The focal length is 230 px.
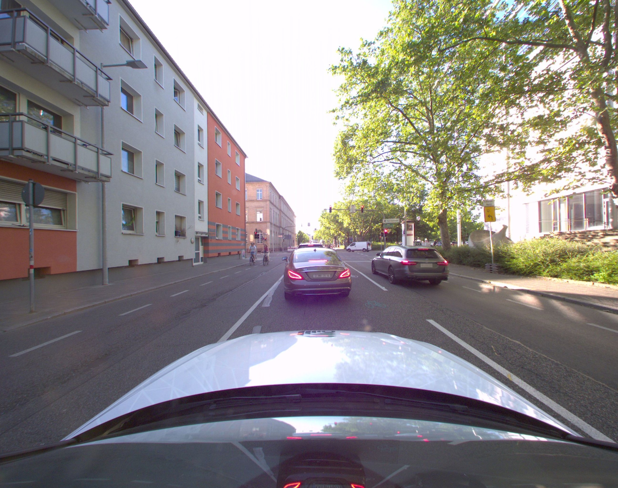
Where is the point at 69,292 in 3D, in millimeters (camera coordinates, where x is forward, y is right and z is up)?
(7752, -8166, -1654)

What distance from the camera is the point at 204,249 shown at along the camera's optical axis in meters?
18.3

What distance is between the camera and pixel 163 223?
42.8 ft

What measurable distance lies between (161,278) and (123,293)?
3418mm

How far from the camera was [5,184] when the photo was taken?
660 cm

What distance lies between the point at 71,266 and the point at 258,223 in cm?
3695

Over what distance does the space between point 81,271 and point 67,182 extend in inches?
125

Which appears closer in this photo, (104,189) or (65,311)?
(65,311)

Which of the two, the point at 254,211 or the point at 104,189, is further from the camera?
the point at 254,211

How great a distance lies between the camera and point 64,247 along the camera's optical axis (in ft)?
25.6

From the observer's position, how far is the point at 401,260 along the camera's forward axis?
8.18 meters

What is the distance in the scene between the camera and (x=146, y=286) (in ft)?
30.4

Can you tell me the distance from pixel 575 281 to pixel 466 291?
158 inches

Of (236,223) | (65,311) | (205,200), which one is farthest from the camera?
(236,223)

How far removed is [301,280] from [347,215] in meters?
47.6

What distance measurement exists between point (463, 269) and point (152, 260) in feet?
53.9

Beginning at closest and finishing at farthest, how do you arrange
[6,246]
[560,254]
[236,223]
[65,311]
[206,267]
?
1. [65,311]
2. [6,246]
3. [560,254]
4. [206,267]
5. [236,223]

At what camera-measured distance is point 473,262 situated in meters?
12.7

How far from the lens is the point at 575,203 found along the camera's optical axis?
2243cm

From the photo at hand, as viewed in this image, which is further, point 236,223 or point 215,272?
point 236,223

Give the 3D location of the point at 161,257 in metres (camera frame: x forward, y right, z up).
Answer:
(12.92, -8.48, -0.85)

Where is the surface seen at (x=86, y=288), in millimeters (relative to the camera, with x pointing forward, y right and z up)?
(8546, -8387, -1658)

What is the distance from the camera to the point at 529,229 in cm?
2376
